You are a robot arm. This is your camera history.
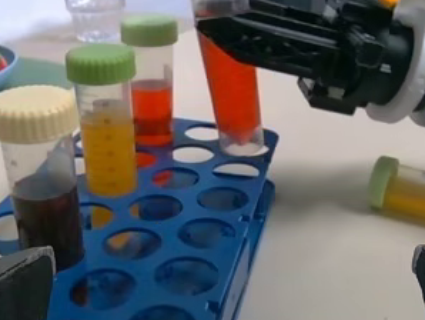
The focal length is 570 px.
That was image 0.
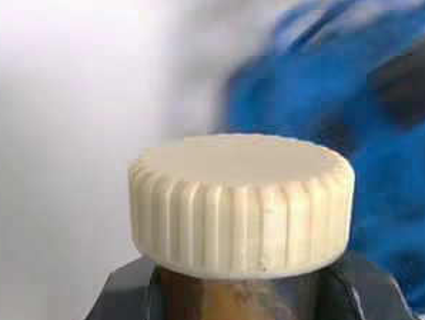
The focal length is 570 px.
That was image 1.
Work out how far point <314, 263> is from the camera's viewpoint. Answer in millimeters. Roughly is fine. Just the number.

74

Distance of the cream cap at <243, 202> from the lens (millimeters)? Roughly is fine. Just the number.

70

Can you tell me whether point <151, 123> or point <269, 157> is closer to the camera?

point <269, 157>

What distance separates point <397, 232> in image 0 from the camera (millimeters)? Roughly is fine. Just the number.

357

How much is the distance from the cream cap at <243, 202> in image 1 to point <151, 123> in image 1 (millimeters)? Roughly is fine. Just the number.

164

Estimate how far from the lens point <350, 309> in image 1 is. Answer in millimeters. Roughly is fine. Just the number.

74

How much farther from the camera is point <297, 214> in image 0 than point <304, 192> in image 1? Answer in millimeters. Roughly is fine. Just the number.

303

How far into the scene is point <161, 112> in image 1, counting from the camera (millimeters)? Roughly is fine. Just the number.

234

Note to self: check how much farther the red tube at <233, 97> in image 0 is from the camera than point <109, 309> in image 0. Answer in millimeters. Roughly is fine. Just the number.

129

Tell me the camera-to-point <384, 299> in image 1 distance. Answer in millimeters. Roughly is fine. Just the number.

75

